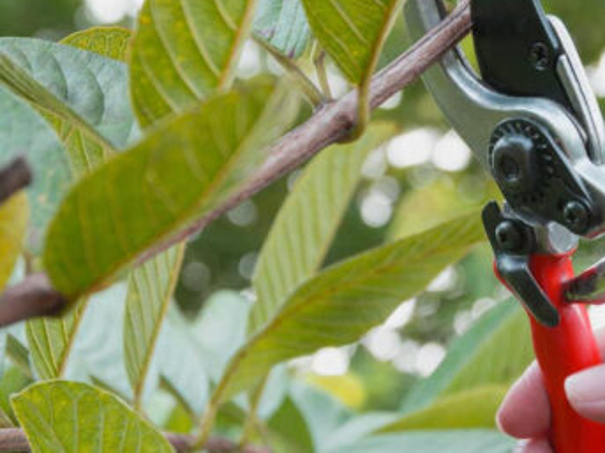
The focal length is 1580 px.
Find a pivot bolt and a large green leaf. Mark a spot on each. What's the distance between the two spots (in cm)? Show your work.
Pivot bolt: pixel (515, 163), depth ≈ 37.2 cm
Large green leaf: pixel (348, 298), depth ≈ 38.7 cm
Difference across the image ≈ 5.2 cm
Depth difference = 38.7 - 37.2 = 1.5 cm
Distance = sqrt(difference across the image^2 + depth difference^2) = sqrt(5.2^2 + 1.5^2) = 5.4 cm
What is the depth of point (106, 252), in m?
0.261
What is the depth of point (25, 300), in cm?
26.0
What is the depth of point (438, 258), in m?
0.389
